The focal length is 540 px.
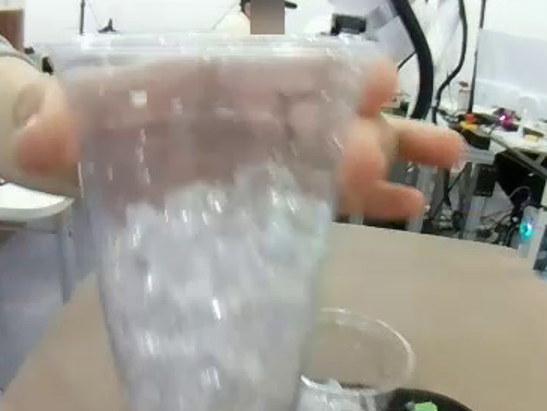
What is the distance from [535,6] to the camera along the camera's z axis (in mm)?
3165

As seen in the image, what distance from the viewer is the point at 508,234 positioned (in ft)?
8.754

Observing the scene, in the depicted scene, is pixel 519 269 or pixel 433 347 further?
pixel 519 269

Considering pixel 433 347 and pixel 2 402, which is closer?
pixel 2 402

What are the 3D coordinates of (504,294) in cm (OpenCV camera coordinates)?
(29.8, 10.8, 65.0)

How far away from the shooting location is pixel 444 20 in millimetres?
2109

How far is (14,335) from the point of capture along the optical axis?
72.30 inches

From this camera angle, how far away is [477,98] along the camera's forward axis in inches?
96.49

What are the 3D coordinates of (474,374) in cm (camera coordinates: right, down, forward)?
(19.6, 15.8, 48.2)

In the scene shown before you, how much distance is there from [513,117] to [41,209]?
2191mm

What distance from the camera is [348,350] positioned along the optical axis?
1.112 feet

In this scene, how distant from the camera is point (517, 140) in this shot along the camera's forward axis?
2213 mm

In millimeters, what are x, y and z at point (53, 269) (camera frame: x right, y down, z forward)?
(-1021, 281, 2366)

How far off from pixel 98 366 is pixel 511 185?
2.754m

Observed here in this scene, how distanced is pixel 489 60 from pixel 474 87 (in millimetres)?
162

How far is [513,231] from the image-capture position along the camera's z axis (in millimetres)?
2667

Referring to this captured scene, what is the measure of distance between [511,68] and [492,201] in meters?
0.764

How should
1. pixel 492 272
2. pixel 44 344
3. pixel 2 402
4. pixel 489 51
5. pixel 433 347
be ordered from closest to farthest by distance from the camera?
pixel 2 402 → pixel 44 344 → pixel 433 347 → pixel 492 272 → pixel 489 51

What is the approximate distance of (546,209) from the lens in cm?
237.5

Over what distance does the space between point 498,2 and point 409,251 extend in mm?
3072

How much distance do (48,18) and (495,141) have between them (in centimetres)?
304.2

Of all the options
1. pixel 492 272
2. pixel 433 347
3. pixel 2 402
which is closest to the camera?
pixel 2 402

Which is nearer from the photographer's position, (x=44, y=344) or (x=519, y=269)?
(x=44, y=344)
